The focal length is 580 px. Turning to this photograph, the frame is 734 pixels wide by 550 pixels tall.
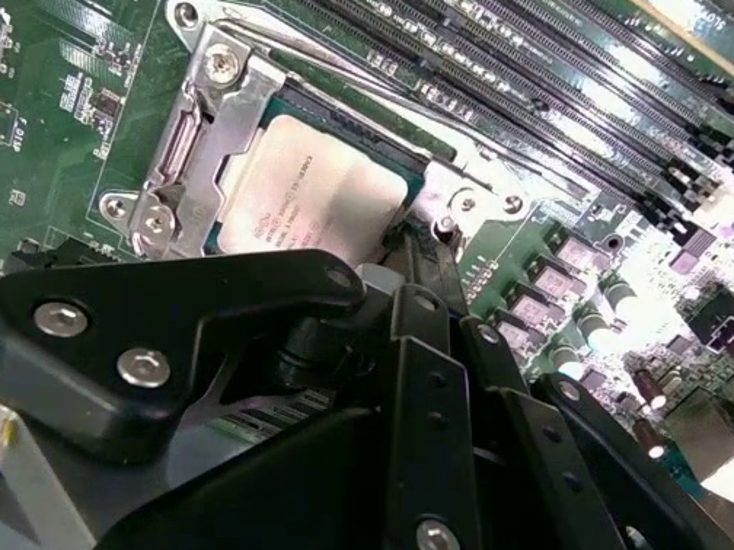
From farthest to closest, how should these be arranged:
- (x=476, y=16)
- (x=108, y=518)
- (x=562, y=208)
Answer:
(x=562, y=208), (x=476, y=16), (x=108, y=518)

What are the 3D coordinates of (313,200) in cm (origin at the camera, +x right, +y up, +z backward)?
(-1.4, 1.9, -15.2)

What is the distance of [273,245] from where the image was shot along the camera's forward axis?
15.8 cm

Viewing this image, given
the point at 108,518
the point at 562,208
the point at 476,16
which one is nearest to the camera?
the point at 108,518

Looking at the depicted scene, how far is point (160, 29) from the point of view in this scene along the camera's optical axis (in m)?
0.141

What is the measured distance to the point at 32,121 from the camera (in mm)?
153

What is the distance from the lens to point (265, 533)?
0.064m

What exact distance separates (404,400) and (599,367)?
12.1 cm

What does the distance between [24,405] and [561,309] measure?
0.469 ft

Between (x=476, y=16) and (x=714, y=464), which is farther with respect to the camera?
(x=714, y=464)

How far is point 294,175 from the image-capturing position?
14.9 centimetres

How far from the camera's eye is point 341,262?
12.0 centimetres

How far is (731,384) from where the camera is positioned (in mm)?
181

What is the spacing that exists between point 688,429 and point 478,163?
11.4 centimetres

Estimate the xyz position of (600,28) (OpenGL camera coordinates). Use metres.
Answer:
(0.054, 0.057, -0.135)

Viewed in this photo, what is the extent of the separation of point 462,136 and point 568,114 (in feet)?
0.088

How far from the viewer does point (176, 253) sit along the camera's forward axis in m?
0.163

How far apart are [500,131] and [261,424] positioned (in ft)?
0.403

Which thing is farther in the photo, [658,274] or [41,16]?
[658,274]

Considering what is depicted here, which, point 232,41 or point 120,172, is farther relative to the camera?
point 120,172

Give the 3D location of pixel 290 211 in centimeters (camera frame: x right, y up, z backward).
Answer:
(-2.0, 1.7, -15.3)

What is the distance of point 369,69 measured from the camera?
0.465 ft

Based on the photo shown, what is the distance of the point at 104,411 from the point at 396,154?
3.98 inches
